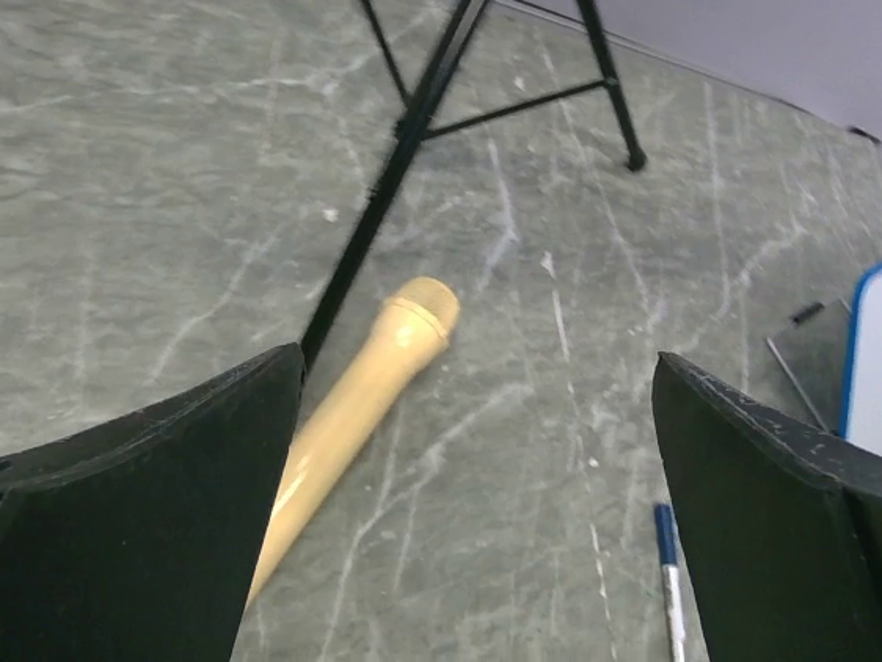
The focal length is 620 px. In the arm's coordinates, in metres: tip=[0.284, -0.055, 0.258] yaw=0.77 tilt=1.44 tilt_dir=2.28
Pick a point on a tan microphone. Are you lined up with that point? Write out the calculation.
Tan microphone: at (353, 411)
Going straight down, the gripper lands at: (303, 518)
Offset right in the image ≈ 0.016 m
Offset up in the image ≈ 0.058 m
Image right, in the arm's axes = (cos(yaw), sin(yaw)) = (cos(0.77), sin(0.77)) = (0.718, 0.696)
Image up, in the arm's axes = (-sin(yaw), cos(yaw)) = (-0.696, 0.718)
Move = offset right × image right + offset up × image up = 0.016 × (0.718, 0.696) + 0.058 × (-0.696, 0.718) = (-0.029, 0.053) m
Target = tip + move = (0.284, -0.055) + (-0.029, 0.053) = (0.255, -0.002) m
Length of the move = √((-0.029)² + 0.053²) = 0.060 m
Lined up (within 0.02 m)? 0.060 ≥ 0.02, so no
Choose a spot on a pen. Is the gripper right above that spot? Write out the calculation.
Pen: at (670, 585)
Going straight down, the gripper lands at: (303, 518)
Offset right in the image ≈ 0.255 m
Offset up in the image ≈ -0.017 m
Image right, in the arm's axes = (cos(yaw), sin(yaw)) = (cos(0.77), sin(0.77)) = (0.718, 0.696)
Image up, in the arm's axes = (-sin(yaw), cos(yaw)) = (-0.696, 0.718)
Move = offset right × image right + offset up × image up = 0.255 × (0.718, 0.696) + (-0.017) × (-0.696, 0.718) = (0.195, 0.165) m
Target = tip + move = (0.284, -0.055) + (0.195, 0.165) = (0.479, 0.110) m
Length of the move = √(0.195² + 0.165²) = 0.255 m
Lined up (within 0.02 m)? 0.255 ≥ 0.02, so no
